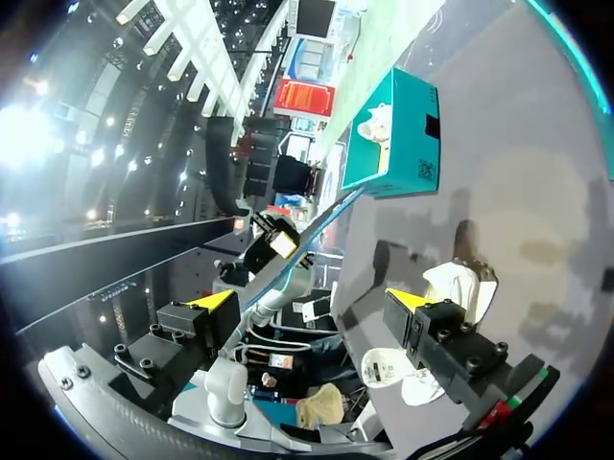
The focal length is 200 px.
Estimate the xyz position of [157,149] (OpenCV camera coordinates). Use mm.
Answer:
(-4680, -2183, 4625)

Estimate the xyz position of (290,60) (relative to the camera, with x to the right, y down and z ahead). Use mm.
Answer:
(-828, -6307, 6185)

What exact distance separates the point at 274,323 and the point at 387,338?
1.834m

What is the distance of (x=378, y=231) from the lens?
68.9cm

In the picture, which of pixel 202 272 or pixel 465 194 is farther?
pixel 202 272

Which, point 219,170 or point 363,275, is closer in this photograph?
point 363,275

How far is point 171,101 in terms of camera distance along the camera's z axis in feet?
14.224

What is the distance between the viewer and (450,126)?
34.7 centimetres

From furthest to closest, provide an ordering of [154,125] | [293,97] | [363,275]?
[293,97], [154,125], [363,275]

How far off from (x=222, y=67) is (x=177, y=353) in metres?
8.444

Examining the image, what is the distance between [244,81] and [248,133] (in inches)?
96.64

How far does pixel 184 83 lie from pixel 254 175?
436.7 centimetres

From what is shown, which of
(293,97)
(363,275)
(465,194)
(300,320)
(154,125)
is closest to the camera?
(465,194)

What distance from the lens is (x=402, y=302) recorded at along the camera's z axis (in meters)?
0.087

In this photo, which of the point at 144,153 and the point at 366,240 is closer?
the point at 366,240

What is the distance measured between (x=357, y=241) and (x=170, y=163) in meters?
6.859

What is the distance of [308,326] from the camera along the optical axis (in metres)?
2.097

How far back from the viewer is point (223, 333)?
0.271 feet

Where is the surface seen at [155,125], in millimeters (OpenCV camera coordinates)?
(-4576, -2816, 4194)

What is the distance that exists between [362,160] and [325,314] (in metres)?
1.895

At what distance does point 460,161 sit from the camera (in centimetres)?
32.0

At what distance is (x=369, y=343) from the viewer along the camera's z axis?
0.548m

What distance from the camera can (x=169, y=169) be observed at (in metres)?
5.356
